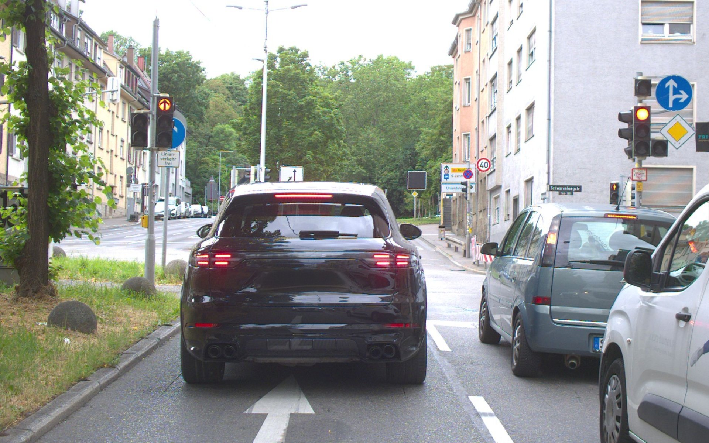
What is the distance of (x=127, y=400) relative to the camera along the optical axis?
9.82 meters

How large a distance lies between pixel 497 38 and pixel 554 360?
52.7 metres

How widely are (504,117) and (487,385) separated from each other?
4694 cm

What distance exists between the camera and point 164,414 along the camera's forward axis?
920 cm

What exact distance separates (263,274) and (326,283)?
48 centimetres

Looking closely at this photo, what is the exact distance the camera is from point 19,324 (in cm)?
1278

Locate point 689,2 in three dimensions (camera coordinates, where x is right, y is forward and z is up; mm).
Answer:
(10917, 40932, 6915)

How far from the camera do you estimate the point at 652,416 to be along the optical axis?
6.77 metres

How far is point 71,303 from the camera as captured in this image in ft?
48.4

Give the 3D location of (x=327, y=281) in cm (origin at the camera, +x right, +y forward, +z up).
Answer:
(-18, 950, -48)

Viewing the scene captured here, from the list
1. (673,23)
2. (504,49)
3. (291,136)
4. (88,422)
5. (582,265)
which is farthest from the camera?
(291,136)

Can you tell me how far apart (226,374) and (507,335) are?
169 inches

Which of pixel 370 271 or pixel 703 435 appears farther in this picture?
pixel 370 271

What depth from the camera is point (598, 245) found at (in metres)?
11.4

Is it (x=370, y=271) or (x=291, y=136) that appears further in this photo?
(x=291, y=136)

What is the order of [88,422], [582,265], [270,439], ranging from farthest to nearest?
[582,265], [88,422], [270,439]

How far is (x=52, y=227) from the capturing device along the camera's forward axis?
1463 centimetres

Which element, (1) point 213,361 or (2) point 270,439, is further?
(1) point 213,361

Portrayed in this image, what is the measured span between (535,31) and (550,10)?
405cm

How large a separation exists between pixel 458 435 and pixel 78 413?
263 cm

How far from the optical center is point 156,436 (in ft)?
27.4

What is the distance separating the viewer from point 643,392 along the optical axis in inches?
274

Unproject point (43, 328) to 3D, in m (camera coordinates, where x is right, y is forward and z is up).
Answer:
(-3.14, 12.88, -1.13)
